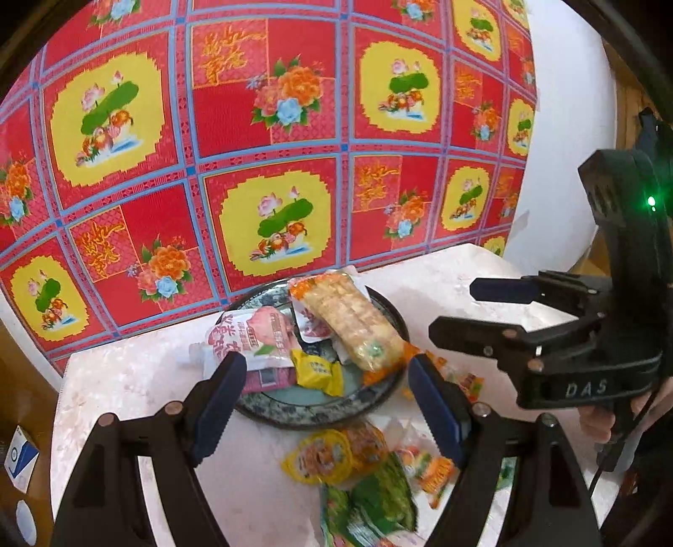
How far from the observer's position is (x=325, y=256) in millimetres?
296

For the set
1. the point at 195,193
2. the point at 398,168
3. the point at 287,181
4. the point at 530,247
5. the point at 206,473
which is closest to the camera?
the point at 206,473

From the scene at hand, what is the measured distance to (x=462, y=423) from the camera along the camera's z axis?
0.206 feet

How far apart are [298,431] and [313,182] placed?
220mm

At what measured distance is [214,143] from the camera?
17.8cm

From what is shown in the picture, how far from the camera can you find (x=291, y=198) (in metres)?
0.239

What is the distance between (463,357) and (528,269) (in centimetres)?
65.7

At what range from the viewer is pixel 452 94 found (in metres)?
0.227

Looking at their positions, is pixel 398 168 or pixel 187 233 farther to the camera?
pixel 398 168

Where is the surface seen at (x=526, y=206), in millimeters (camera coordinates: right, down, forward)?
(474, -189, 449)

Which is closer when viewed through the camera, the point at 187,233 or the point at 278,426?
the point at 278,426

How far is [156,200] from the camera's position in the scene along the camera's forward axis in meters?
0.180

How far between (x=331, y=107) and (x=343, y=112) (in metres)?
0.014

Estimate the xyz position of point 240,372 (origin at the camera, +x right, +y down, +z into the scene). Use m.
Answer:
(-0.037, 0.038, 0.104)

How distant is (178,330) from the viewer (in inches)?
9.44

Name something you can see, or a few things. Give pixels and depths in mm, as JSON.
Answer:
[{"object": "round dark patterned plate", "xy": [295, 415], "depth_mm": 166}, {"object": "yellow round-lidded cup snack", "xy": [322, 457], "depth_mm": 133}, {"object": "small yellow wrapped sweet", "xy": [316, 373], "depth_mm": 174}]

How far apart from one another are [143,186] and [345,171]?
19.5cm

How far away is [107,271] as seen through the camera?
0.187 metres
